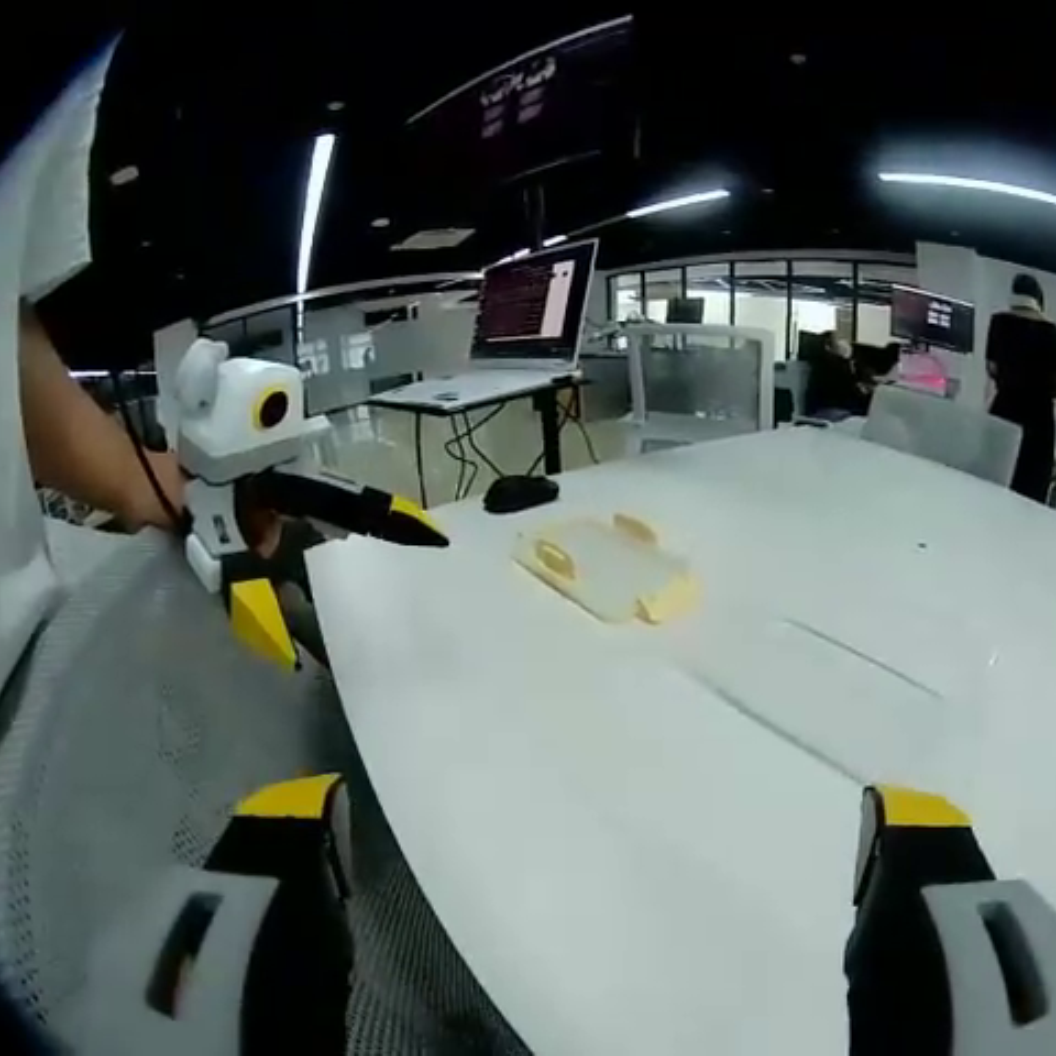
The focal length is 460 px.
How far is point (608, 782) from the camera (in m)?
0.23
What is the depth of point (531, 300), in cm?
77.0
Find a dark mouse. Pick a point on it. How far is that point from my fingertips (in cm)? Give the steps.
Where the fingertips would meet: pixel (635, 749), depth ≈ 12.8 cm
Dark mouse: pixel (520, 493), depth ≈ 58.2 cm
Ahead = object depth - fingertip depth = 58.2 - 12.8 = 45.4 cm
Right of the fingertips ≈ -10.9 cm
Down from the fingertips ≈ -14.1 cm
Total distance = sqrt(ahead^2 + right^2 + down^2) = sqrt(45.4^2 + (-10.9)^2 + (-14.1)^2) = 48.8 cm
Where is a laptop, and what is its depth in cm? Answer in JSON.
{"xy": [533, 306], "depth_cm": 76.9}
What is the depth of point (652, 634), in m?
0.34
